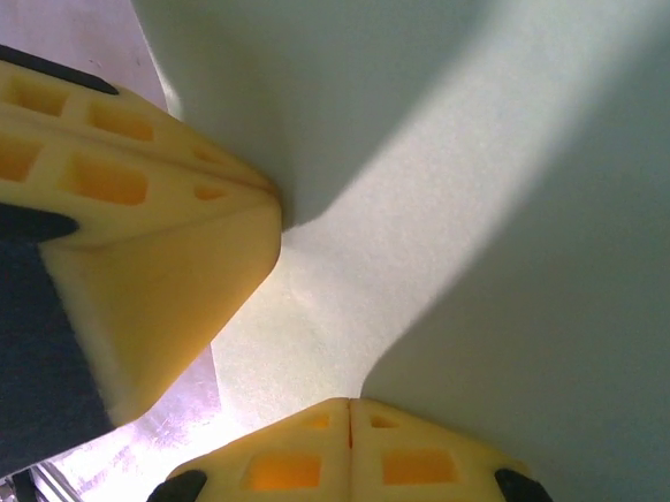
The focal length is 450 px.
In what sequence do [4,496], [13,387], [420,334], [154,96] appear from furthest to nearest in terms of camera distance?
[4,496]
[154,96]
[420,334]
[13,387]

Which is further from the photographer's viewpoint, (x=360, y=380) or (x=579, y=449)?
(x=360, y=380)

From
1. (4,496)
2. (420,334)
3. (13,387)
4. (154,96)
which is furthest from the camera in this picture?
(4,496)

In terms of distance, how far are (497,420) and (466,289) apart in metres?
0.023

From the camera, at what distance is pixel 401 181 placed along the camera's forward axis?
7.0 centimetres

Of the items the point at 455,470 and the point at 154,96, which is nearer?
the point at 455,470

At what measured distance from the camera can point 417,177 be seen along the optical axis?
6.8cm

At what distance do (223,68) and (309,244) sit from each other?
3.6 cm

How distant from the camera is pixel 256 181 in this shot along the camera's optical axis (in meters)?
0.080

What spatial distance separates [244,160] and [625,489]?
8.3 centimetres

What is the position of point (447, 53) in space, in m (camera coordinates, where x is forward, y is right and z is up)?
(0.060, 0.015, 0.026)

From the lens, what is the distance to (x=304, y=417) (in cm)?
8.1

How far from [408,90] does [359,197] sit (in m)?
0.019

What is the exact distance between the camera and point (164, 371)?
0.067m

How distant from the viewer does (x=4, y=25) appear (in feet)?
0.424

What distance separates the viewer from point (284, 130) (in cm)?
8.0

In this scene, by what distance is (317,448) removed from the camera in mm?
71

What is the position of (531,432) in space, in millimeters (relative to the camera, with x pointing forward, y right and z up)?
(70, 31, -29)

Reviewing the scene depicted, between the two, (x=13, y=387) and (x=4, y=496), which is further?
(x=4, y=496)

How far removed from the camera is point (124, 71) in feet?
0.337

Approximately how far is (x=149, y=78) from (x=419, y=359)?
81mm

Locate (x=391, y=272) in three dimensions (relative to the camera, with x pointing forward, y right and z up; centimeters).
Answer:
(7.6, 1.0, -0.4)
